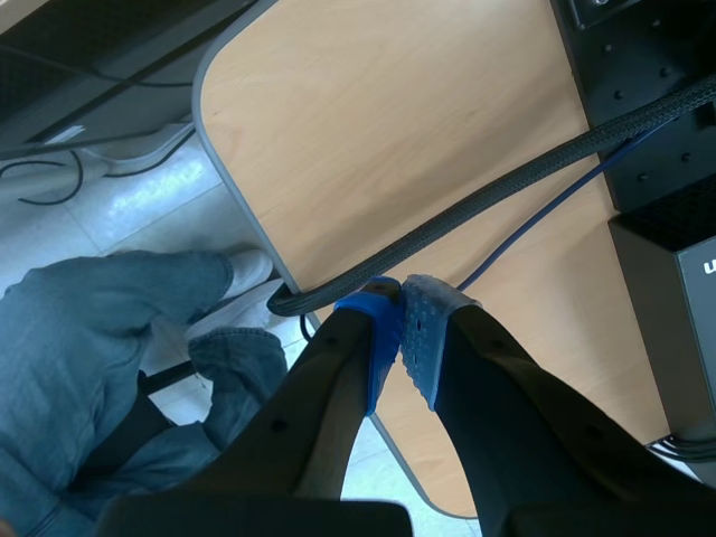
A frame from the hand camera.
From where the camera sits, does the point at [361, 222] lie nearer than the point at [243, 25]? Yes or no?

no

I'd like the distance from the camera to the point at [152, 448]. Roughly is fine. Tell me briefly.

It's roughly 0.75 m from the lens.

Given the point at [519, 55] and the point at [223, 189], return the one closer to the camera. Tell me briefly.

It's the point at [519, 55].

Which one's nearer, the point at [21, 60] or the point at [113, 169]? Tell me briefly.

Looks like the point at [21, 60].

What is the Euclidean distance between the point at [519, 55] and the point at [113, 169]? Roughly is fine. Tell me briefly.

Roughly 1.00 m in a straight line.

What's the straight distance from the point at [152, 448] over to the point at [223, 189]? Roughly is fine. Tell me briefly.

roughly 0.57 m

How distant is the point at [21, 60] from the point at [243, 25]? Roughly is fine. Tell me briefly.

Best guess: 0.25 m.

